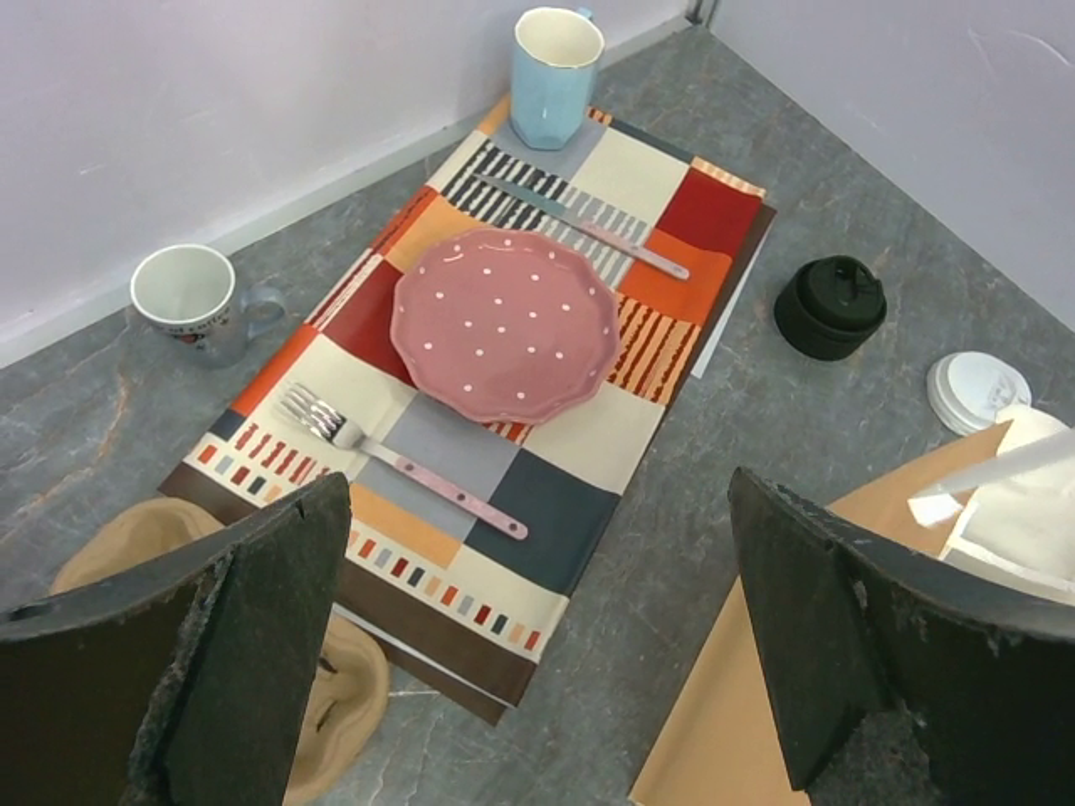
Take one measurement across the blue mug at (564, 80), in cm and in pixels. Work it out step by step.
Physical span ≈ 7.7 cm
Endpoints: (512, 75), (594, 83)
Apparent span = √((594 − 512)² + (83 − 75)²) = 82 px
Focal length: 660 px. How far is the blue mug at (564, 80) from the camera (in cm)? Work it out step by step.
Depth = focal length × physical span ÷ apparent span = 660 × 7.7 ÷ 82 = 62.0 cm
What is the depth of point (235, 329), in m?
0.495
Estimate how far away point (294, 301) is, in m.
0.569
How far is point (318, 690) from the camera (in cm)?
43.2
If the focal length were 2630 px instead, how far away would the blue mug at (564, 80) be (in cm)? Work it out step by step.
Depth = focal length × physical span ÷ apparent span = 2630 × 7.7 ÷ 82 = 247.0 cm
